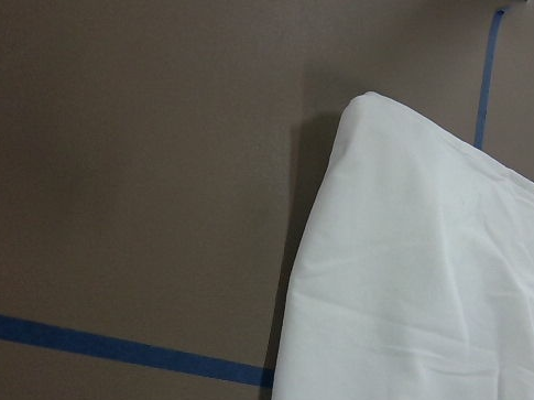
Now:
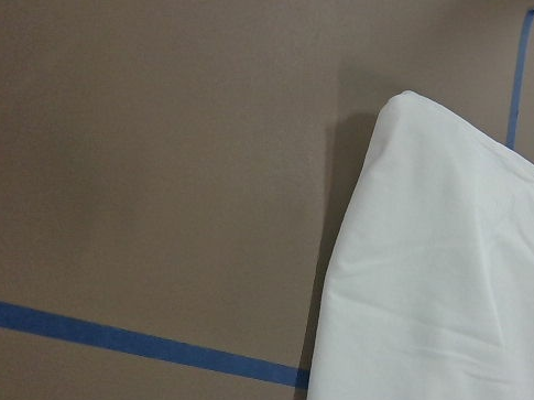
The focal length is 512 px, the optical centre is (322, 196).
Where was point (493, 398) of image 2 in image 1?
[460, 393]
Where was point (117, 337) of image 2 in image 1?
[76, 340]
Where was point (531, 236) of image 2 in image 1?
[498, 234]
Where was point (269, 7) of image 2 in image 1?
[231, 10]
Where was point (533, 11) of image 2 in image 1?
[501, 12]
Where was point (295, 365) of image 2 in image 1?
[260, 364]
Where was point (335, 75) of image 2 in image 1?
[299, 77]
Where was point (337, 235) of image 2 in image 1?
[302, 235]
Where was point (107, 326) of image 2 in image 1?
[66, 329]
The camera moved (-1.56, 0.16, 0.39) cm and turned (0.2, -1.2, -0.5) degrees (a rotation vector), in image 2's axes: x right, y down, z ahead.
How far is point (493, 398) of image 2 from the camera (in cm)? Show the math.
Match in image 1: (460, 393)
Lens distortion: small
With the camera's turn undone = (460, 393) rotated by (-0.2, 1.2, 0.5) degrees = (470, 397)
Parallax in x = 470 - 493 = -23 px
Pixels from centre = 470 - 322 = 148 px
Depth = (focal length * move right - pixels from centre * move ahead) / parallax = (512 * (-1.56) - 148 * 0.39) / (-23) = (-798.72 - 57.72) / (-23) = -856.44 / (-23) = 37.2 cm
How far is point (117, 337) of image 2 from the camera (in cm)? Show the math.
Match in image 1: (76, 340)
Lens distortion: small
With the camera's turn undone = (76, 340) rotated by (-0.2, 1.2, 0.5) degrees = (88, 338)
Parallax in x = 88 - 117 = -29 px
Pixels from centre = 88 - 322 = -234 px
Depth = (focal length * move right - pixels from centre * move ahead) / parallax = (512 * (-1.56) - (-234) * 0.39) / (-29) = (-798.72 - (-91.26)) / (-29) = -707.46 / (-29) = 24.4 cm
